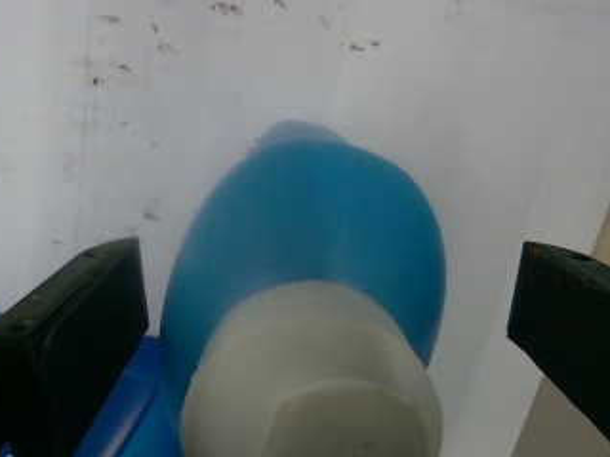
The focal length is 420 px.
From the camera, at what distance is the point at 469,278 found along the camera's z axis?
0.842ft

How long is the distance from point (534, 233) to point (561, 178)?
0.04 metres

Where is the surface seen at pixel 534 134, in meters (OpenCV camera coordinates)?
(0.131, -0.054, 0.241)

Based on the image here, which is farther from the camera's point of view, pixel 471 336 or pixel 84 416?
pixel 471 336

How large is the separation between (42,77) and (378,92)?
0.583 feet

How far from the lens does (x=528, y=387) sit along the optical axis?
0.907 feet

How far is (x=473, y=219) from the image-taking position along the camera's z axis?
0.25 metres

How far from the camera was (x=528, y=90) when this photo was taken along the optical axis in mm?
236

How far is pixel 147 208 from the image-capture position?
0.748 ft

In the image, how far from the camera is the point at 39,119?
212mm

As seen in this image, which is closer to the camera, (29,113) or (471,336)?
(29,113)

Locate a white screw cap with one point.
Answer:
[313, 381]

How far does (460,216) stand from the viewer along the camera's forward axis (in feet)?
0.81

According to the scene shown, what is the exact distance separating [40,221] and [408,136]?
21.1cm

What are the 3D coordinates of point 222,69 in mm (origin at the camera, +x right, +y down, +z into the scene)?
(-44, -84, 217)

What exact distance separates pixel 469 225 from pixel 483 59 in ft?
0.30

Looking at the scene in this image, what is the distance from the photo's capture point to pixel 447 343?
0.867 feet

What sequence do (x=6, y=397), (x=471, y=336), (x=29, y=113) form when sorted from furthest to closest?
1. (x=471, y=336)
2. (x=29, y=113)
3. (x=6, y=397)
